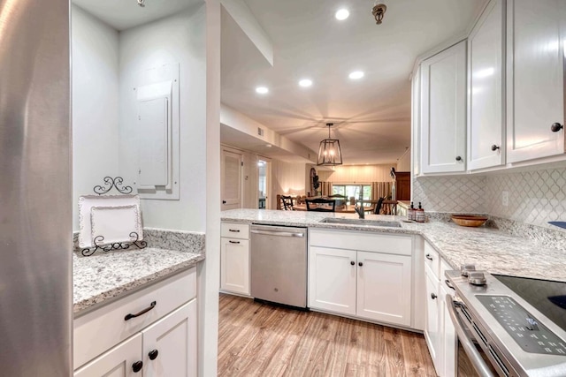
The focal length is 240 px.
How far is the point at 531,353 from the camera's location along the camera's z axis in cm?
52

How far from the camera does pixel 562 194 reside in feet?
4.37

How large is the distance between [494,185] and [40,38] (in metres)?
2.74

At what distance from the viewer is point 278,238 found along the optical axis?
7.74 ft

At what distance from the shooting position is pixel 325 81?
8.51 feet

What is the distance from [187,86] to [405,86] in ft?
7.85

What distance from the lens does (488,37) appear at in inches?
56.2

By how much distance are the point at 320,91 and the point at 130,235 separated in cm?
243

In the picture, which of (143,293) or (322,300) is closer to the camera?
(143,293)

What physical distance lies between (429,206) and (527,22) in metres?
1.61

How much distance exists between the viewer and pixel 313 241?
88.5 inches

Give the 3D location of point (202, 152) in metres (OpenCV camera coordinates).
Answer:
(-0.42, -0.19, 1.26)

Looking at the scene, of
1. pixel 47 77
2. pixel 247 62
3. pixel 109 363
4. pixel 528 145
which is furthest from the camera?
pixel 247 62

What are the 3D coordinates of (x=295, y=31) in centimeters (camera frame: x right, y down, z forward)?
(9, -115, 178)

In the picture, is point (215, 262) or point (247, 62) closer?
point (215, 262)

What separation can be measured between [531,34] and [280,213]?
2450 mm

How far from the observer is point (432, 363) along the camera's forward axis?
1.64 m

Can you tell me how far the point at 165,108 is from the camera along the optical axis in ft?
4.40

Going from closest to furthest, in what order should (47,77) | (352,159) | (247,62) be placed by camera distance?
(47,77), (247,62), (352,159)

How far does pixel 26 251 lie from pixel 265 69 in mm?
2203

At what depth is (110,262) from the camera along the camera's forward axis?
3.57ft

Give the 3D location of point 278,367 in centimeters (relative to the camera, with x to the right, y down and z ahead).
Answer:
(-3, 120, 162)

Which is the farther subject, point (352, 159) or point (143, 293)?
point (352, 159)
